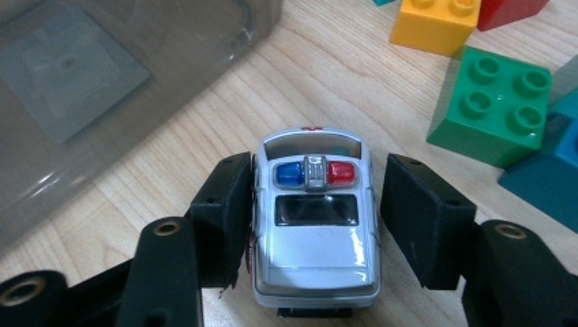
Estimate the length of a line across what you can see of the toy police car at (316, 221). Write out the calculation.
True size ≈ 3.4 cm
Edges: (251, 221), (378, 221)
Apparent size = 378 - 251 = 127 px
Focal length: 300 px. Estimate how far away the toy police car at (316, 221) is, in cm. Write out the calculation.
Distance from the camera = focal length · true size / apparent size = 300 · 3.4 / 127 = 8.0 cm
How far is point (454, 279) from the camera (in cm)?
7.0
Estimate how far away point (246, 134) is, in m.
0.128
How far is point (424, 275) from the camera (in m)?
0.073
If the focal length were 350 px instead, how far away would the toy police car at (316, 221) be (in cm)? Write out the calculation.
Distance from the camera = focal length · true size / apparent size = 350 · 3.4 / 127 = 9.4 cm
